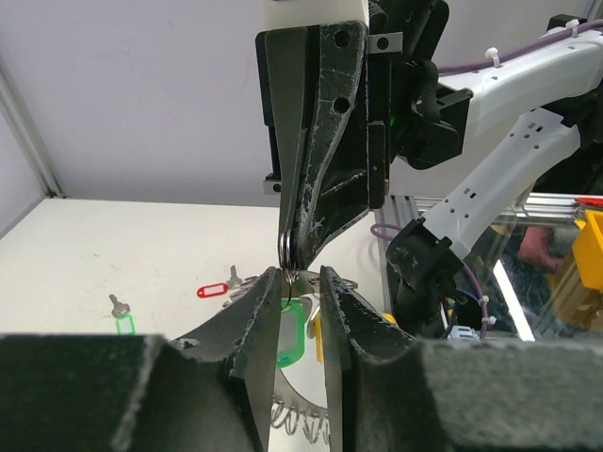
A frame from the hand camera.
Of the spot at (73, 310) and the spot at (577, 427), the one with the larger depth is the spot at (73, 310).
The distance from the camera to the spot at (190, 224) comes out to 0.714 m.
The distance from the camera to the spot at (131, 175) is 0.809 m.
For the spot at (352, 49) versus the spot at (493, 433), the deeper object is the spot at (352, 49).
The spot at (134, 240) is at a depth of 0.678 m.
The estimated distance from the spot at (134, 240) to the spot at (577, 427) is 0.728 m.
